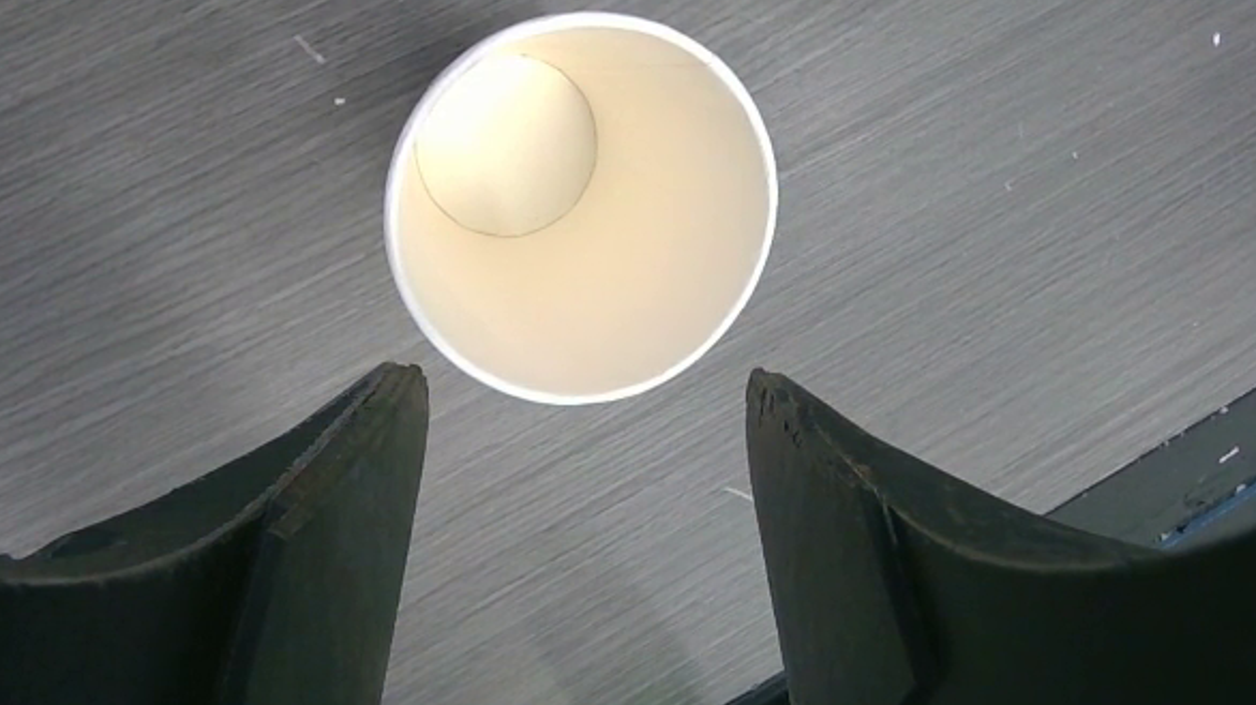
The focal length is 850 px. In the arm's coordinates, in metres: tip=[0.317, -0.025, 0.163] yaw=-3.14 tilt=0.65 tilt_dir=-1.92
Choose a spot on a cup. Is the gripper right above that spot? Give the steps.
Cup: pixel (584, 183)
Going straight down, the gripper lands at: (476, 221)
Gap right in the image ~ 0.037 m
Gap up in the image ~ 0.012 m
Image right, in the arm's axes = (cos(yaw), sin(yaw)) = (cos(-3.14), sin(-3.14)) = (-1.000, -0.002)
Image up, in the arm's axes = (-sin(yaw), cos(yaw)) = (0.002, -1.000)
Move = gap right * image right + gap up * image up = 0.037 * (-1.000, -0.002) + 0.012 * (0.002, -1.000) = (-0.037, -0.012) m
Target = tip + move = (0.317, -0.025) + (-0.037, -0.012) = (0.280, -0.037) m
Length of the move = sqrt((-0.037)**2 + (-0.012)**2) = 0.039 m
Lined up (within 0.02 m)? 0.039 >= 0.02, so no
